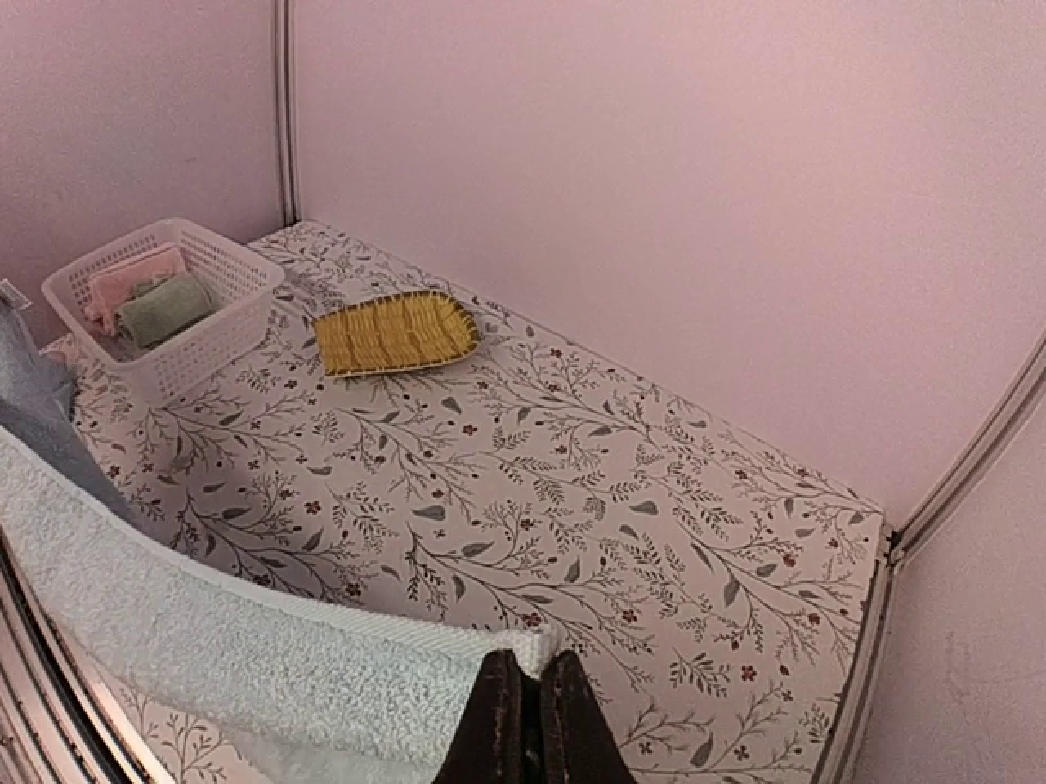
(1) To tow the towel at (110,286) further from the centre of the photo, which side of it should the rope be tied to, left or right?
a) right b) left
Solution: b
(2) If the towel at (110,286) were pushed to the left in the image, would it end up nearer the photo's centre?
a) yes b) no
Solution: b
